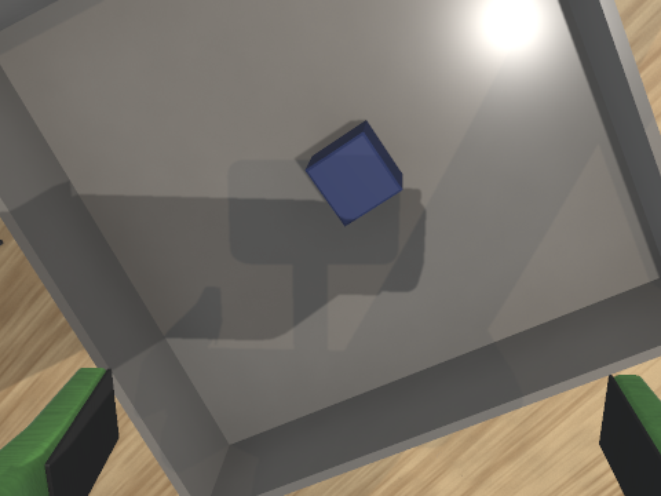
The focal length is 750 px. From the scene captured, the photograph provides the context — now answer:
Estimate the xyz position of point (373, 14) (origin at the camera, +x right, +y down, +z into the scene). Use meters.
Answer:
(0.020, -0.106, 0.342)

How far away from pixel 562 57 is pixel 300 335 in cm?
19.0

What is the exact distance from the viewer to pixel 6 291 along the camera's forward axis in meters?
0.410

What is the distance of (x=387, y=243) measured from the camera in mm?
378

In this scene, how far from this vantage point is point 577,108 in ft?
1.140

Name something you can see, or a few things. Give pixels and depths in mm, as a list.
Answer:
- bin [255,263]: 389 mm
- cube [355,174]: 335 mm

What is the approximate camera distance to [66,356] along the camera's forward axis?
42.0cm

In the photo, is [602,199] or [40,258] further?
[602,199]

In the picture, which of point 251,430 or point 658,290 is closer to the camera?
point 658,290

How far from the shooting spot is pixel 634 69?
0.929 feet

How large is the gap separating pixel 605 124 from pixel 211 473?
0.263m

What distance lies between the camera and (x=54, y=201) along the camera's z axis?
36.1cm

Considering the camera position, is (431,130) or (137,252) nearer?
(431,130)

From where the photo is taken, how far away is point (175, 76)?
0.360m

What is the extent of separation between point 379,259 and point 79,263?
0.472ft

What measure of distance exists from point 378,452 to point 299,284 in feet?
0.309

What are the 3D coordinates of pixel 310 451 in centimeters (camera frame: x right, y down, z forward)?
(-1.0, 10.2, 37.9)

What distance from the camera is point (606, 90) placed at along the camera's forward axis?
331mm
